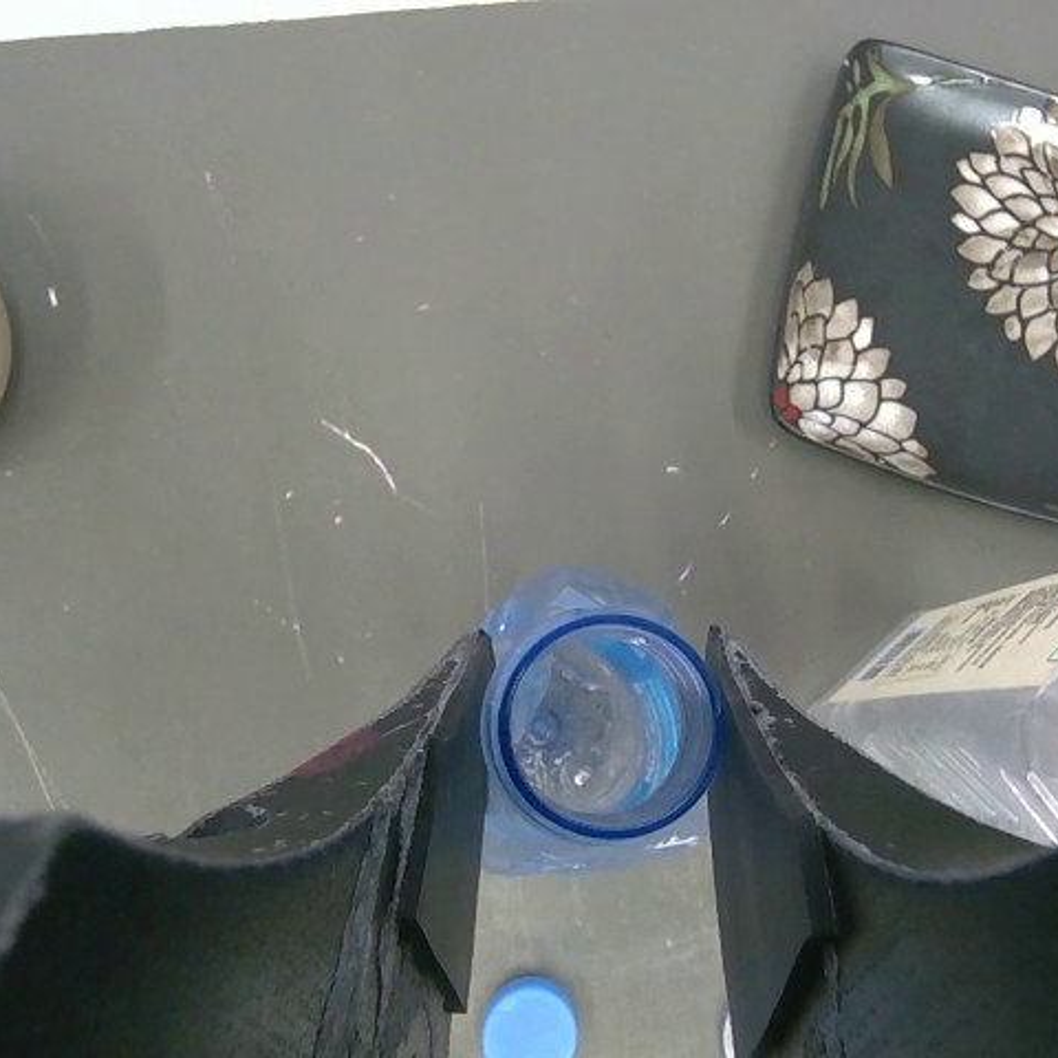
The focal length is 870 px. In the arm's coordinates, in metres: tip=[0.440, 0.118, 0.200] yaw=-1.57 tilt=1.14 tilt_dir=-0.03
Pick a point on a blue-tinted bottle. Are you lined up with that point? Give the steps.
Blue-tinted bottle: at (596, 730)
Going straight down, the gripper lands at: (604, 653)
Offset right in the image ≈ -0.001 m
Offset up in the image ≈ -0.013 m
Image right, in the arm's axes = (cos(yaw), sin(yaw)) = (cos(-1.57), sin(-1.57)) = (0.001, -1.000)
Image up, in the arm's axes = (-sin(yaw), cos(yaw)) = (1.000, 0.001)
Move = offset right × image right + offset up × image up = -0.001 × (0.001, -1.000) + (-0.013) × (1.000, 0.001) = (-0.013, 0.001) m
Goal = tip + move = (0.440, 0.118) + (-0.013, 0.001) = (0.427, 0.119) m
Distance to move = √((-0.013)² + 0.001²) = 0.013 m
Lined up (within 0.02 m)? 0.013 < 0.02, so yes
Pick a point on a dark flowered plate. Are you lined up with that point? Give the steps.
Dark flowered plate: at (1021, 287)
Going straight down, the gripper lands at: (604, 653)
Offset right in the image ≈ 0.192 m
Offset up in the image ≈ 0.185 m
Image right, in the arm's axes = (cos(yaw), sin(yaw)) = (cos(-1.57), sin(-1.57)) = (0.001, -1.000)
Image up, in the arm's axes = (-sin(yaw), cos(yaw)) = (1.000, 0.001)
Move = offset right × image right + offset up × image up = 0.192 × (0.001, -1.000) + 0.185 × (1.000, 0.001) = (0.185, -0.192) m
Goal = tip + move = (0.440, 0.118) + (0.185, -0.192) = (0.625, -0.074) m
Distance to move = √(0.185² + (-0.192)²) = 0.267 m
Lined up (within 0.02 m)? 0.267 ≥ 0.02, so no
